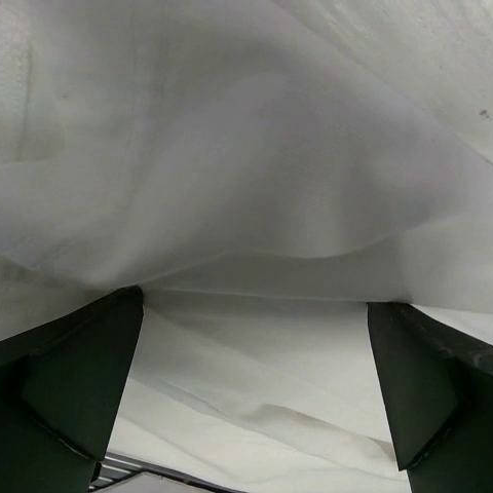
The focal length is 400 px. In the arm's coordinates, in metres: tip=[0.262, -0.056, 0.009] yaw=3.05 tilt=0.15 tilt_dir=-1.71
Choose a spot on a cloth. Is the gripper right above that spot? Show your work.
Cloth: at (277, 164)
Spot straight below the gripper: (251, 295)
Error right in the image ~ 0.009 m
Error up in the image ~ 0.053 m
Image right, in the arm's axes = (cos(yaw), sin(yaw)) = (cos(3.05), sin(3.05)) = (-0.996, 0.091)
Image up, in the arm's axes = (-sin(yaw), cos(yaw)) = (-0.091, -0.996)
Move = error right * image right + error up * image up = 0.009 * (-0.996, 0.091) + 0.053 * (-0.091, -0.996) = (-0.014, -0.052) m
Goal = tip + move = (0.262, -0.056) + (-0.014, -0.052) = (0.248, -0.108) m
Length of the move = sqrt((-0.014)**2 + (-0.052)**2) = 0.054 m
Lined up (within 0.02 m)? 0.054 >= 0.02, so no
